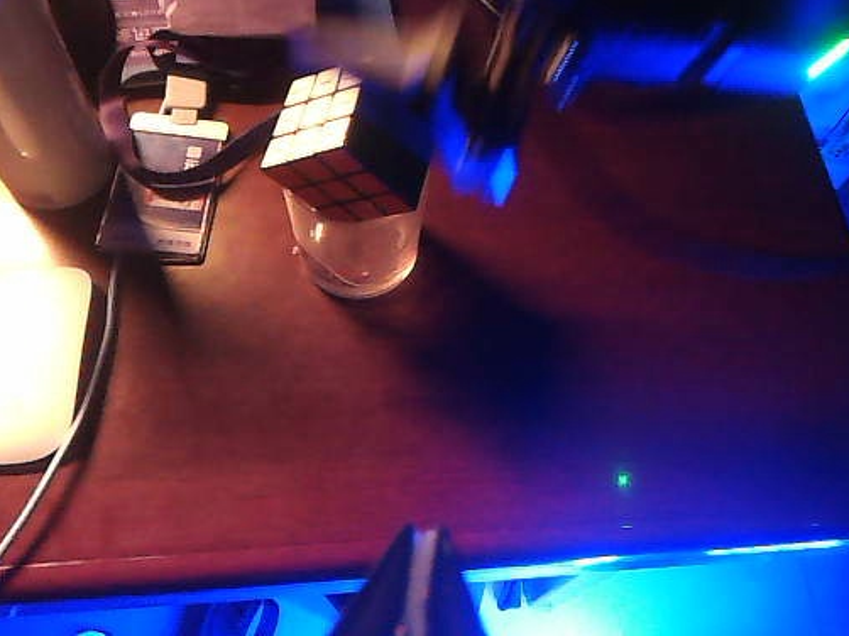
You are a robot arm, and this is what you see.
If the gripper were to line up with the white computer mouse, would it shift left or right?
left
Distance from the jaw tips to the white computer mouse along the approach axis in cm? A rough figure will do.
25 cm
